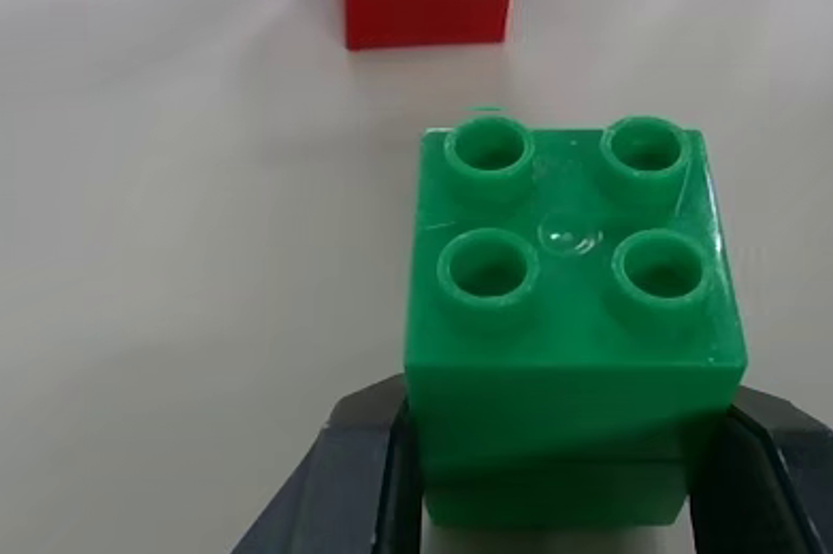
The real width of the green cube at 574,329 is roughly 3.2 cm.
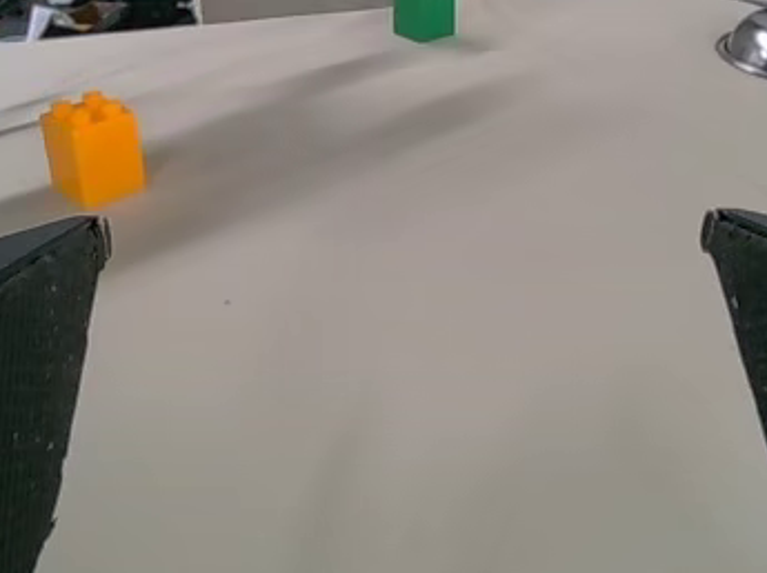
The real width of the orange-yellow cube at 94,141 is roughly 4.1 cm.
